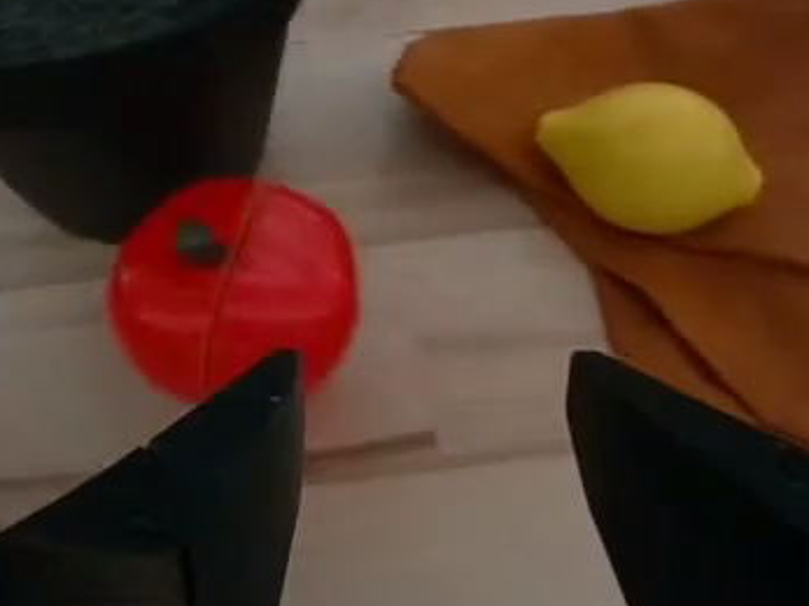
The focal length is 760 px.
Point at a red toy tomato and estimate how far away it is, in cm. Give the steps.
Location: (231, 280)
Edges: (108, 299), (354, 278)
Span in the image = √((354 − 108)² + (299 − 278)²) = 247 px
Physical span ≈ 5.5 cm
Depth = focal length × physical span / span in the image = 760 × 5.5 / 247 = 16.9 cm
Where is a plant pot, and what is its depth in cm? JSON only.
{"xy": [101, 124], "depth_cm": 15.6}
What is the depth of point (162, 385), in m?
0.170
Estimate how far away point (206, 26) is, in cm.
14.4
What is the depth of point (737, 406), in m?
0.205
